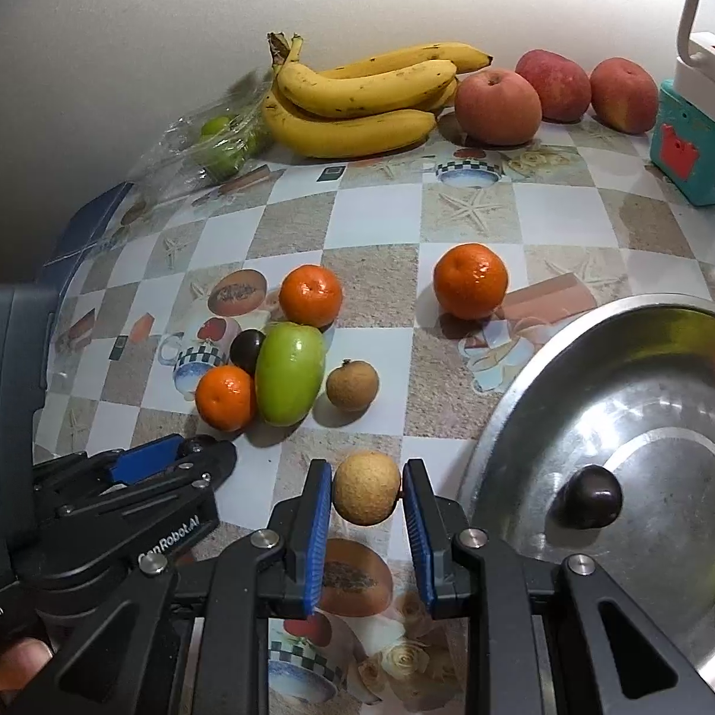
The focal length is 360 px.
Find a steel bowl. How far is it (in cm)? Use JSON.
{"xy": [662, 390], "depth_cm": 14.5}
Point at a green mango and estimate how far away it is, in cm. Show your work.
Position in the image: (290, 366)
Endpoints: (278, 425), (299, 325)
Span in pixels = sqrt((299 - 278)^2 + (425 - 325)^2) = 102 px
Actual span: about 5.3 cm
Distance = focal length * actual span / span in pixels = 360 * 5.3 / 102 = 18.7 cm
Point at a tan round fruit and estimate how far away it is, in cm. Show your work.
Position in the image: (365, 487)
Endpoints: (358, 525), (373, 451)
Span in pixels = sqrt((373 - 358)^2 + (525 - 451)^2) = 76 px
Actual span: about 2.5 cm
Distance = focal length * actual span / span in pixels = 360 * 2.5 / 76 = 11.8 cm
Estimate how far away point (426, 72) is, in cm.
21.5
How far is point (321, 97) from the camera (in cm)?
24.0
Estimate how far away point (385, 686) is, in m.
0.131
